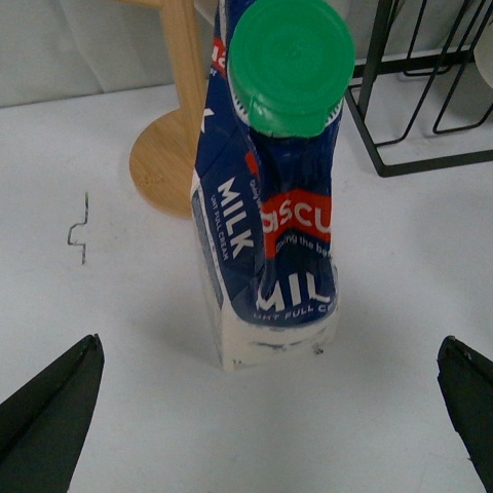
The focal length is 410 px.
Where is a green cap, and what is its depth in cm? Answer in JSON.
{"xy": [290, 51], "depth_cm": 9.0}
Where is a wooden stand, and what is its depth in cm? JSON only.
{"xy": [161, 159], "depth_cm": 33.9}
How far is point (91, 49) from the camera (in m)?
0.349
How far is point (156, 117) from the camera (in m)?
0.389
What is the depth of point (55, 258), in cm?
31.4
